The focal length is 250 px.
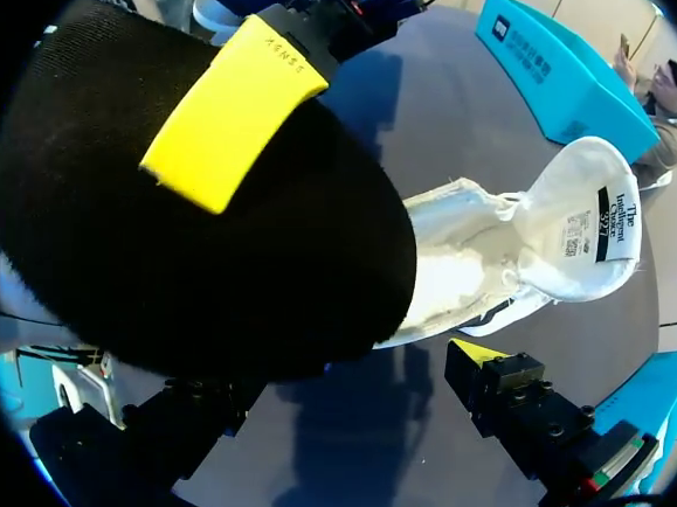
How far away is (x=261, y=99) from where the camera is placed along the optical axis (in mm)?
40

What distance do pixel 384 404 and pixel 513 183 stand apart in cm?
27.5

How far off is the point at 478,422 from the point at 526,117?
40.9 cm

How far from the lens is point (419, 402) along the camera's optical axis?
0.181 metres

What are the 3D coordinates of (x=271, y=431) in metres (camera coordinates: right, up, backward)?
(-0.067, -0.167, -0.182)

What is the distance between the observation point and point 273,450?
0.176 meters

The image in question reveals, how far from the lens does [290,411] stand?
0.615 feet

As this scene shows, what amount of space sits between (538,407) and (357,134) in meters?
0.278

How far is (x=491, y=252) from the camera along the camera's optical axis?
0.187 metres

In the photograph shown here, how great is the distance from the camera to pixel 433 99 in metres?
0.264

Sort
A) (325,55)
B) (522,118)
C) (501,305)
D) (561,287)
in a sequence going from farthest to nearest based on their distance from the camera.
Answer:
(522,118)
(501,305)
(561,287)
(325,55)

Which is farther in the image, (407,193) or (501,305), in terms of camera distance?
(407,193)

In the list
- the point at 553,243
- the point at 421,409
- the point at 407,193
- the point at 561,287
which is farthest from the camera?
the point at 407,193

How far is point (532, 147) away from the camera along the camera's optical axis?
0.238 m

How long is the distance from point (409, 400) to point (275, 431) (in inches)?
5.08

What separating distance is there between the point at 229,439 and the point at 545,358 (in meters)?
0.342

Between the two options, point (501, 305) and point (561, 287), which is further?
point (501, 305)

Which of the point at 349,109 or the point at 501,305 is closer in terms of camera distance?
the point at 501,305

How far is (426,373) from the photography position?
0.188 m

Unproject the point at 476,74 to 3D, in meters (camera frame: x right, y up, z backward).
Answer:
(0.222, 0.303, -0.281)

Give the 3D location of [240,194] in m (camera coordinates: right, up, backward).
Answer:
(-0.021, 0.012, -0.049)

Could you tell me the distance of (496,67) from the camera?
28.9 centimetres

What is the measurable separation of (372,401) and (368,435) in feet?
0.119
